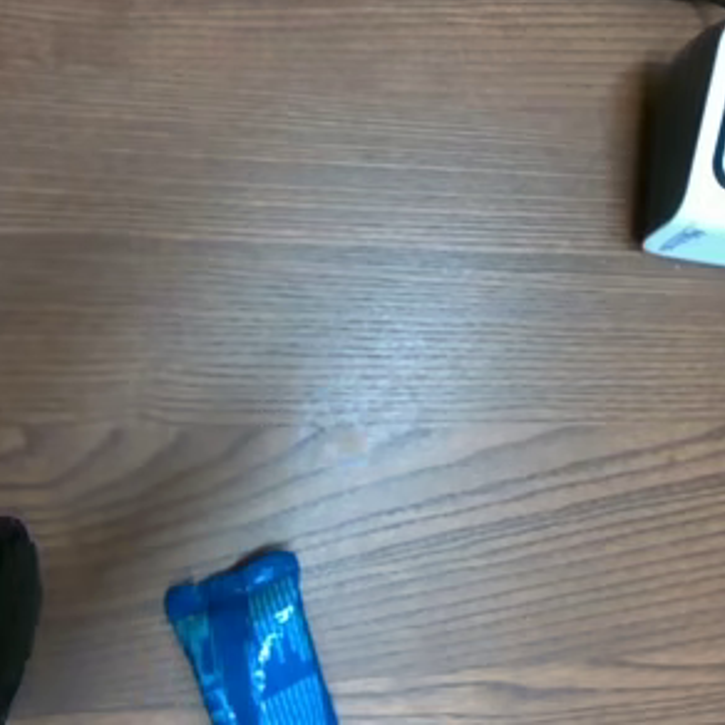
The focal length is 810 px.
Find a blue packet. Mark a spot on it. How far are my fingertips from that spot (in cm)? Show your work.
Where the fingertips would meet: pixel (444, 566), depth ≈ 9.5 cm
Blue packet: pixel (234, 614), depth ≈ 35.4 cm
Forward = object depth − fingertip depth = 35.4 − 9.5 = 25.9 cm
Right of the fingertips ≈ -9.5 cm
Down from the fingertips ≈ 11.3 cm
Straight-line distance = √(forward² + right² + down²) = √(25.9² + (-9.5)² + 11.3²) = 29.8 cm
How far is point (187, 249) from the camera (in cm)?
39.1
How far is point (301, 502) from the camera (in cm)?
38.8
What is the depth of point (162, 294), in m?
0.385
